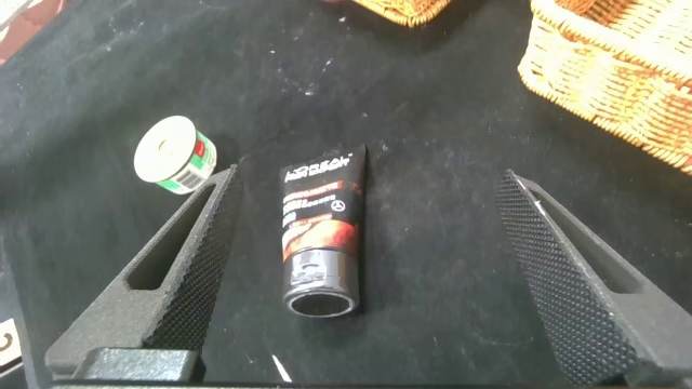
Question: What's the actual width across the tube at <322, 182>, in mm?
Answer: It measures about 51 mm.

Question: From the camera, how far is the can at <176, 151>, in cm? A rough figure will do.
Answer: 31 cm, roughly.

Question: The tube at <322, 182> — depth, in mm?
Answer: The camera is 262 mm from the tube at <322, 182>.

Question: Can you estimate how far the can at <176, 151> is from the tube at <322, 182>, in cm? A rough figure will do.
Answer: Estimated: 14 cm.

